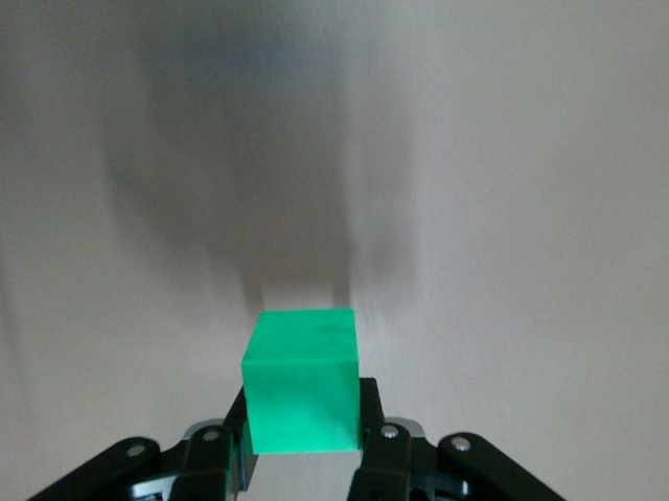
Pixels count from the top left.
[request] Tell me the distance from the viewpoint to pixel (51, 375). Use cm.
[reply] 20.2 centimeters.
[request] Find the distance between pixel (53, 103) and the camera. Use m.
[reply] 0.179 meters.
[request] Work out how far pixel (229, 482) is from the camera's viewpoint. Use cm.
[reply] 9.3 centimeters.
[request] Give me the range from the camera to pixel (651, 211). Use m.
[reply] 0.203 meters.
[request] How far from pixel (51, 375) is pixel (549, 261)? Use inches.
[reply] 10.2 inches.
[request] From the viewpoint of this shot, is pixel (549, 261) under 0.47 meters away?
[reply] Yep.
